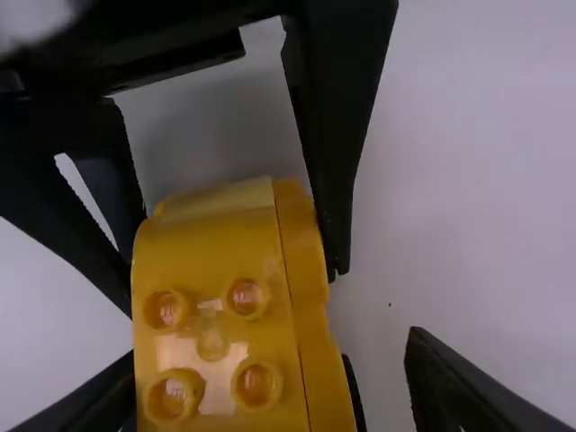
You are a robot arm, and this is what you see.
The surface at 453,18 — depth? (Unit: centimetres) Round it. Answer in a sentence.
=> I'd say 16 cm.
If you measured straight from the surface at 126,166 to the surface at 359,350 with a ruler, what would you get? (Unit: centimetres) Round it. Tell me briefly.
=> 10 cm
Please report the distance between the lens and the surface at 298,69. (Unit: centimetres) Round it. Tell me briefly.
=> Around 8 cm.
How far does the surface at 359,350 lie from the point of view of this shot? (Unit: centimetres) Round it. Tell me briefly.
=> About 12 cm from the camera.
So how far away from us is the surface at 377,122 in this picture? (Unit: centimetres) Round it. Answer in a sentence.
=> That's 14 cm.
